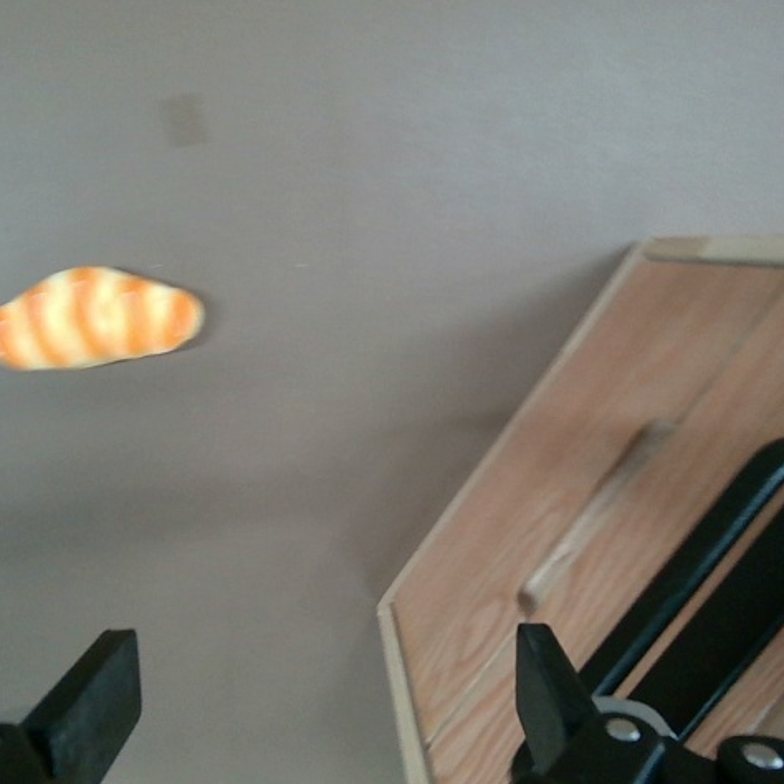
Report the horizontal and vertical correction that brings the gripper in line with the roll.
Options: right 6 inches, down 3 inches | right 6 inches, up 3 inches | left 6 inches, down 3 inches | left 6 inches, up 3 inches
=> left 6 inches, up 3 inches
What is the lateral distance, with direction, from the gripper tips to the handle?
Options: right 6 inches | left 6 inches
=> right 6 inches
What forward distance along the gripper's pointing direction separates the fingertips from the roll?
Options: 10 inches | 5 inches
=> 10 inches
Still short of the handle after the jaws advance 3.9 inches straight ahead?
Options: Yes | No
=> No
